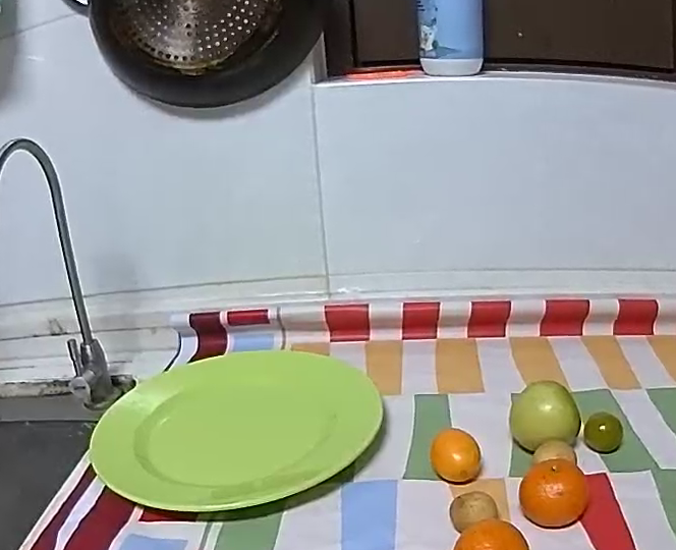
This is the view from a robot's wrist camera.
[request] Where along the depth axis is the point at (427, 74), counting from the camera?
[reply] Its depth is about 56.6 centimeters.
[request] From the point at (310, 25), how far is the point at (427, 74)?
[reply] My estimate is 11.9 centimeters.
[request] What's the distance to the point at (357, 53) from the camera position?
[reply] 61.5 centimeters from the camera.
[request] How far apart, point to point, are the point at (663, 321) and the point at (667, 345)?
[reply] Approximately 3.0 centimeters.
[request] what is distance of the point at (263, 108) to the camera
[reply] Around 57.3 centimeters.
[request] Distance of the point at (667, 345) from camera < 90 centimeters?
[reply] Yes
